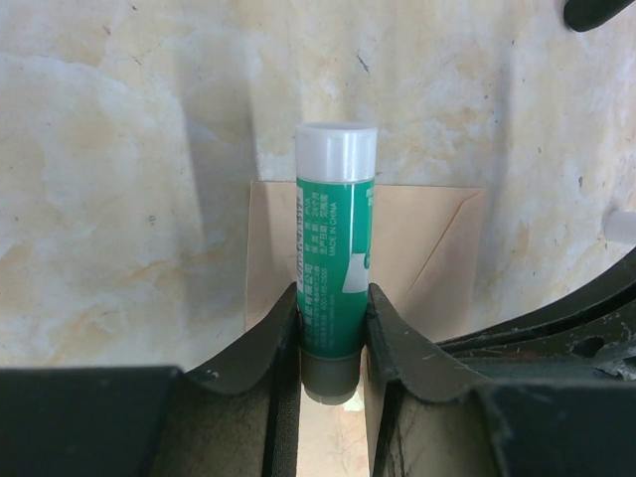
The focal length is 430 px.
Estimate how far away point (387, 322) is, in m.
0.111
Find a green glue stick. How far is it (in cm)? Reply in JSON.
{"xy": [334, 144], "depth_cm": 9.5}
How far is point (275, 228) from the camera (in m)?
0.145
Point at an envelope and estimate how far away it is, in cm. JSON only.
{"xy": [427, 218], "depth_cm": 18.0}
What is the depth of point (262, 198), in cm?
14.1
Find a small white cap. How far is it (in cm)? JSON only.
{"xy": [629, 226], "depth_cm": 25.1}
